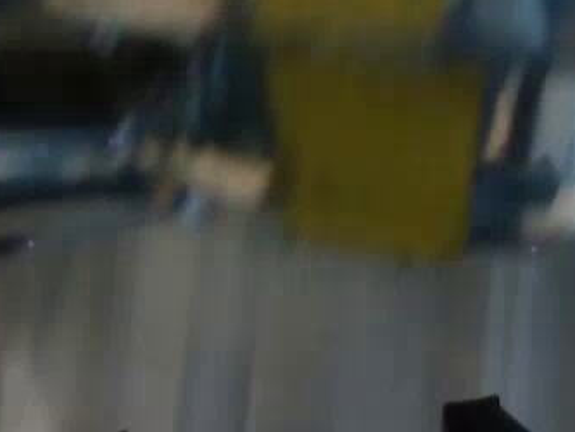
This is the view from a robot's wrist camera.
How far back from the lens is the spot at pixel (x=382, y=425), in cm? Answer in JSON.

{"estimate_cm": 17.6}

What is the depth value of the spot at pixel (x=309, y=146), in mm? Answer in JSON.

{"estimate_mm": 79}

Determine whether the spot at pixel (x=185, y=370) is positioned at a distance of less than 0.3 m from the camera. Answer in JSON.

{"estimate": true}

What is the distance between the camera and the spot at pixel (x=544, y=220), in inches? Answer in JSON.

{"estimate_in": 3.3}

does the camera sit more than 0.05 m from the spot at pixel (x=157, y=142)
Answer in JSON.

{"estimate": true}

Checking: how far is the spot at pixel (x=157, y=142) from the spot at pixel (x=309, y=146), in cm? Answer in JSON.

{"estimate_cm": 1.7}

